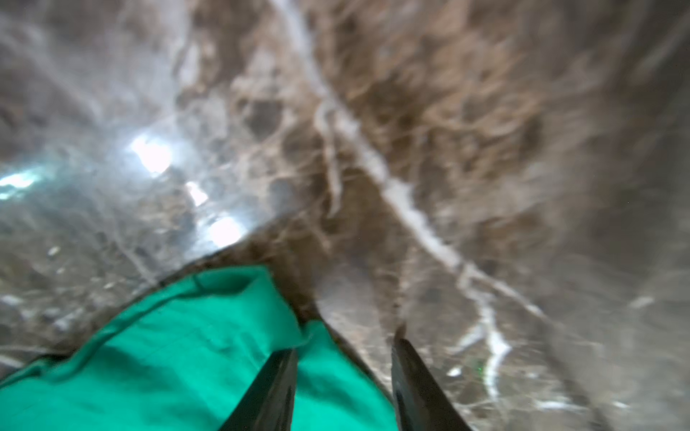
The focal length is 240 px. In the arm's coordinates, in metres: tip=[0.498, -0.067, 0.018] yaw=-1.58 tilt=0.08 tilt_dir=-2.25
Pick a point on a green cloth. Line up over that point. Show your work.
Green cloth: pixel (164, 371)
Spot straight below the gripper: (342, 351)
Offset right in the picture ~ -0.072 m
Offset up in the picture ~ -0.008 m
Picture right, in the arm's axes = (cos(yaw), sin(yaw)) = (cos(-1.58), sin(-1.58)) = (-0.009, -1.000)
Picture up, in the arm's axes = (-sin(yaw), cos(yaw)) = (1.000, -0.009)
Move = offset right * picture right + offset up * picture up = -0.072 * (-0.009, -1.000) + (-0.008) * (1.000, -0.009) = (-0.007, 0.072) m
Target = tip + move = (0.498, -0.067) + (-0.007, 0.072) = (0.491, 0.005) m
Length of the move = sqrt((-0.007)**2 + 0.072**2) = 0.072 m
Lined up before the move (within 0.02 m)? 0.072 >= 0.02, so no
